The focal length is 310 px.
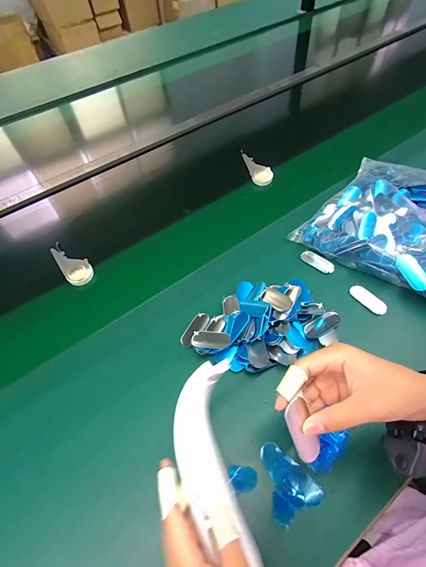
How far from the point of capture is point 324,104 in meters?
1.52

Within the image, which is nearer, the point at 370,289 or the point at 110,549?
the point at 110,549

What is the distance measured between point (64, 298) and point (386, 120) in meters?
1.02

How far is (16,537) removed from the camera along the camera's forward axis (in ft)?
1.14

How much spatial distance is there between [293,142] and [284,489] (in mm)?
1831

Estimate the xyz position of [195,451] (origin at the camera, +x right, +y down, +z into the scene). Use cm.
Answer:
(-1.6, 15.8, 29.0)

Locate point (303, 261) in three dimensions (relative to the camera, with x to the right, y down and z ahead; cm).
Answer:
(15.4, -3.7, 52.5)

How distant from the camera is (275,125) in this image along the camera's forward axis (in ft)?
5.83

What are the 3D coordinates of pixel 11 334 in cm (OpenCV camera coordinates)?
(-32.7, 8.3, 50.4)

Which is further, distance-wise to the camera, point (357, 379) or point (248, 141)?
point (248, 141)

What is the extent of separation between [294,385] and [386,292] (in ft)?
0.99

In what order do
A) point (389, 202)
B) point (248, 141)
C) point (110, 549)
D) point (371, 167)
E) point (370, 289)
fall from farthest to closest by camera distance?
point (248, 141), point (371, 167), point (389, 202), point (370, 289), point (110, 549)

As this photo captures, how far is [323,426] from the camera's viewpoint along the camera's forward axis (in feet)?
0.84

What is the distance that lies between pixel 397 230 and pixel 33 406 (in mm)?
612

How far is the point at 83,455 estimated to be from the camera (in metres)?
0.44

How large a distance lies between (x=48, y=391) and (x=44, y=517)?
154 millimetres

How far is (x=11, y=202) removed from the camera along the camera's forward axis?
67.2 cm

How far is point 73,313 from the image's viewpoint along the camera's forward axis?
542 mm

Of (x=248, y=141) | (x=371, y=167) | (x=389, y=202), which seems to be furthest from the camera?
(x=248, y=141)

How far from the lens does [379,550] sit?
0.949 feet

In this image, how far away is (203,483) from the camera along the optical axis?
0.918 feet

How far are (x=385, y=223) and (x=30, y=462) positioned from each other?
627 millimetres

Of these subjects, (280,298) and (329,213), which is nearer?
(280,298)
